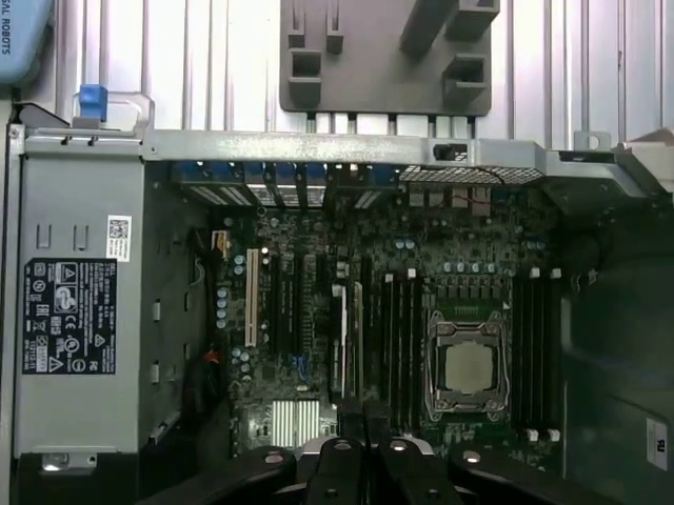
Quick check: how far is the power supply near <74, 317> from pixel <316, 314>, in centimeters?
approx 20 cm
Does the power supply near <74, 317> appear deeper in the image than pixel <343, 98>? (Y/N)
N
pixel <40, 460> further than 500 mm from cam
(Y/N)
N
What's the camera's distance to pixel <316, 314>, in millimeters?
Approximately 381 mm.
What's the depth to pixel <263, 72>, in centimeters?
Close to 40 cm.
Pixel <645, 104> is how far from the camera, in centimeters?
Pixel <645, 104> sits about 42 cm away.
